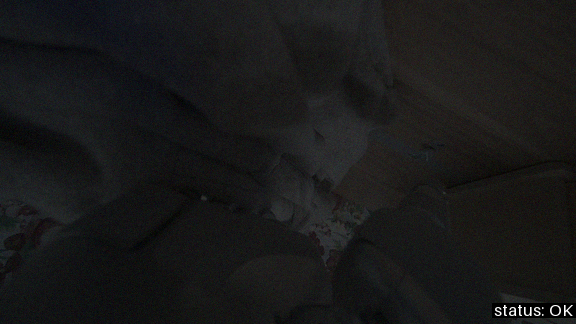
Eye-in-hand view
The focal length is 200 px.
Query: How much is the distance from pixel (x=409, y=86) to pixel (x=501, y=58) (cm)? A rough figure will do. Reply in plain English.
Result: It's about 5 cm.
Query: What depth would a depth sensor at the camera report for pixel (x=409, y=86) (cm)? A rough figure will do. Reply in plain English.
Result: I'd estimate 16 cm.
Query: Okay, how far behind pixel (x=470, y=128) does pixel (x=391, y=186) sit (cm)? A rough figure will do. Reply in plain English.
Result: 16 cm.
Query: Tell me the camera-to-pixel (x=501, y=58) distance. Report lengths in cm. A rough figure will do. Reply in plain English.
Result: I'd say 12 cm.
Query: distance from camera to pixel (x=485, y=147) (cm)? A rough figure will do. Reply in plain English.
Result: It's about 18 cm away.
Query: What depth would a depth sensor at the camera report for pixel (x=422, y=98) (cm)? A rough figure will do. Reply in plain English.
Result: It's 16 cm away.
